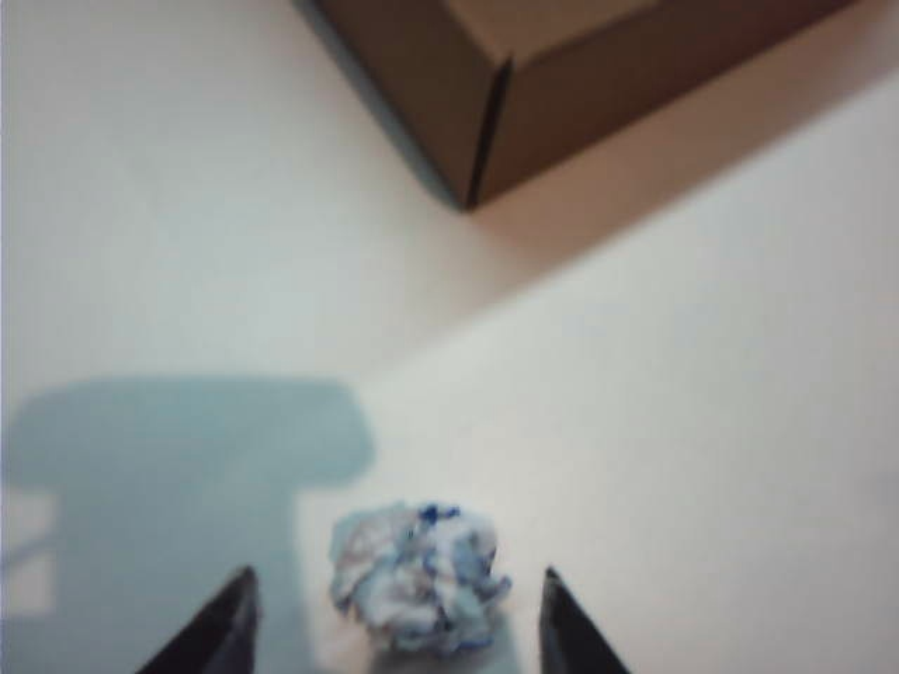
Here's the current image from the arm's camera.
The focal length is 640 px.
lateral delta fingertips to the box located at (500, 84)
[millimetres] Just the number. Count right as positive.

17

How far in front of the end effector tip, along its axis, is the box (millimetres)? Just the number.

77

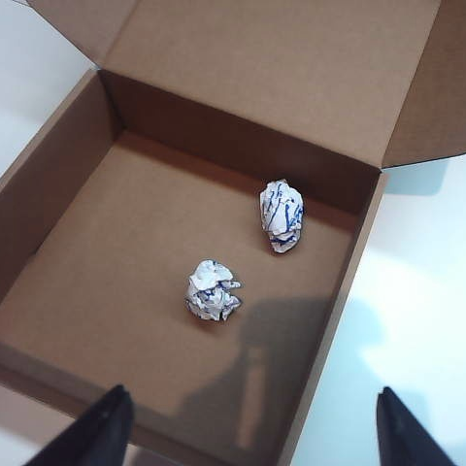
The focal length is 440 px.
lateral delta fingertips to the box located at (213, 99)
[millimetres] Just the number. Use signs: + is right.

-50

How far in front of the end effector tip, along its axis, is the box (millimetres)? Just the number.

223

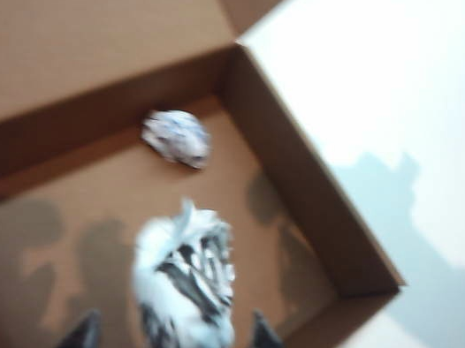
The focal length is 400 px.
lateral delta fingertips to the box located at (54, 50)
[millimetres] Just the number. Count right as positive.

-79

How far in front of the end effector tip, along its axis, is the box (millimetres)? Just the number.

158

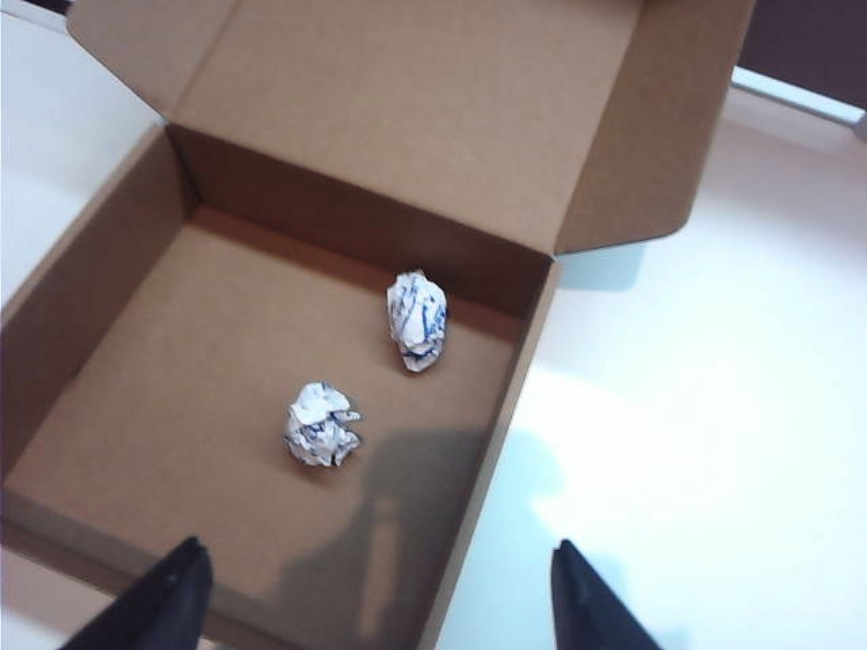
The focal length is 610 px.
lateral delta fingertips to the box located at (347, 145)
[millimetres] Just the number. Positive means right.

-40

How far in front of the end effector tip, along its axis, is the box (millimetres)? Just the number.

230

